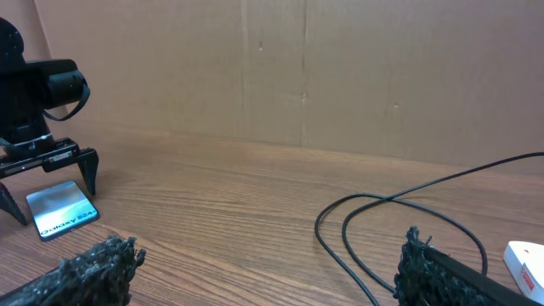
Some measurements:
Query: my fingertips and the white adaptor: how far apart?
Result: 0.363 metres.
